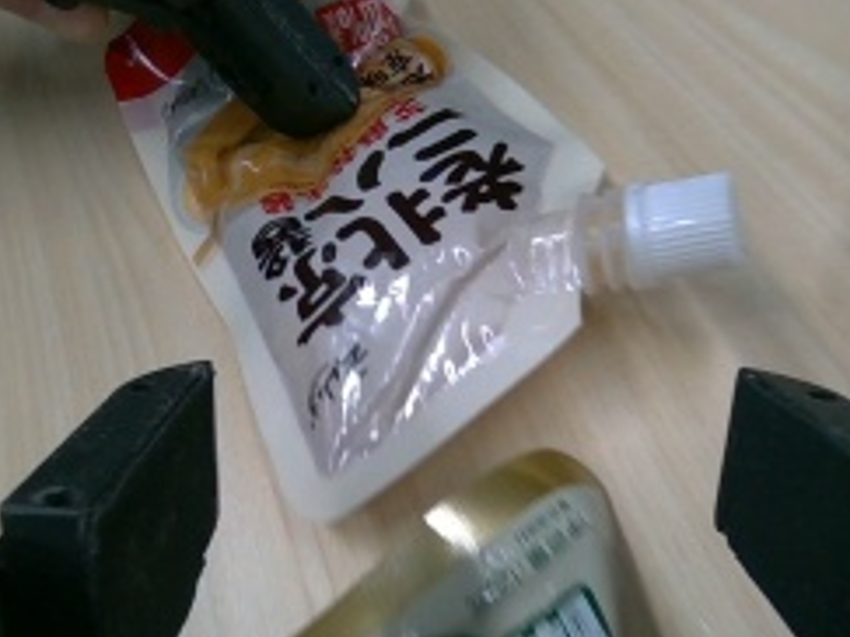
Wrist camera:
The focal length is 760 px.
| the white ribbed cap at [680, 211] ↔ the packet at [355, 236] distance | 63 mm |
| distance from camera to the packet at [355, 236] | 158 mm |
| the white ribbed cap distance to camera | 135 mm |
